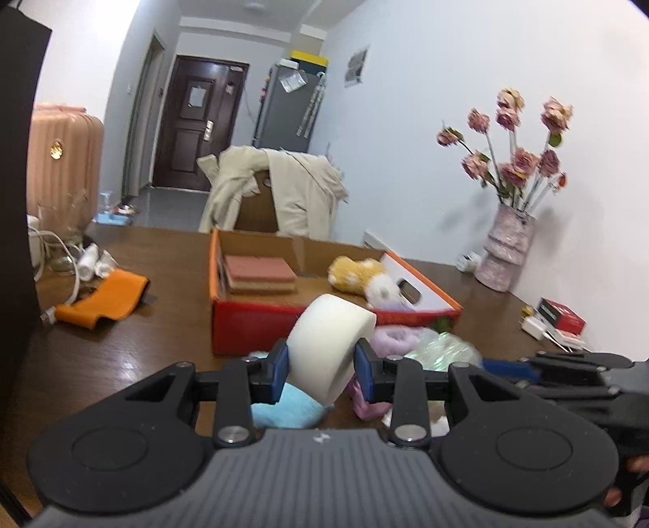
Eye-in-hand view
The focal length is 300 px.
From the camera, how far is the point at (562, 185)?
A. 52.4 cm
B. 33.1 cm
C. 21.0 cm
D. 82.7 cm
A
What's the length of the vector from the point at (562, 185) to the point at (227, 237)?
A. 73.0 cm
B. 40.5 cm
A
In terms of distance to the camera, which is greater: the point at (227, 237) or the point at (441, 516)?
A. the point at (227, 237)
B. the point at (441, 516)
A
